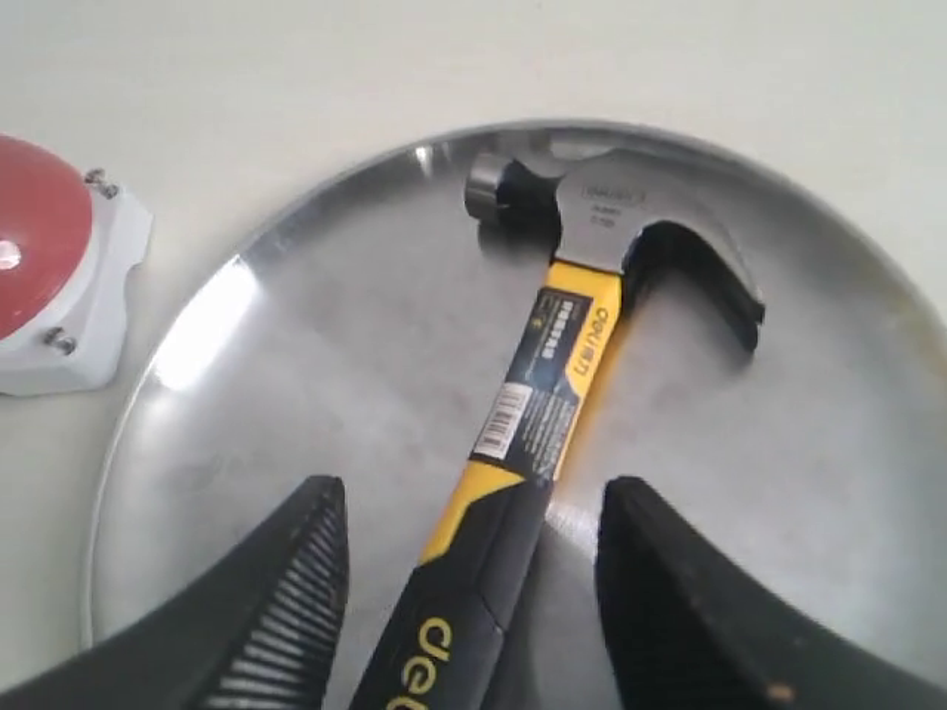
(1) In the camera's image, would moving the hammer handle at (435,657) straight to the right head it toward the red button at (45,195)?
Solution: No.
(2) If a robot misplaced the hammer handle at (435,657) onto the red button at (45,195)'s location, which direction in the image fixes it, right or left?
Solution: Right.
